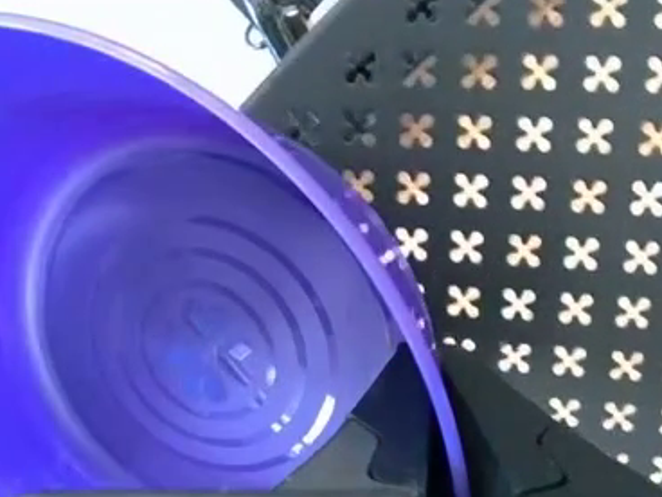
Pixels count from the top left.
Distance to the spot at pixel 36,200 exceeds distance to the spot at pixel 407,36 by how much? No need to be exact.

22 millimetres

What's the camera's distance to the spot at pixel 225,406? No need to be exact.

135 millimetres

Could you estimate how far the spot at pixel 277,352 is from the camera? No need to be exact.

129 millimetres

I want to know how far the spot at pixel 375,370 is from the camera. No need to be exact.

121 millimetres

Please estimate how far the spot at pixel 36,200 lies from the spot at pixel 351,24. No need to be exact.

77 millimetres

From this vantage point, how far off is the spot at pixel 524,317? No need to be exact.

116 millimetres

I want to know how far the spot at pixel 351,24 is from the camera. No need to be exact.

112 millimetres

